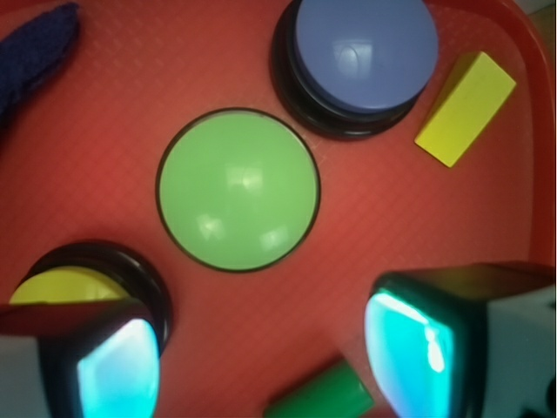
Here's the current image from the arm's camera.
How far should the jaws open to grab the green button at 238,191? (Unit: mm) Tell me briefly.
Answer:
That'd be about 73 mm.
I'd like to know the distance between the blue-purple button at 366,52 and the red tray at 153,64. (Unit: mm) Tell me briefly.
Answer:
Just about 110 mm.
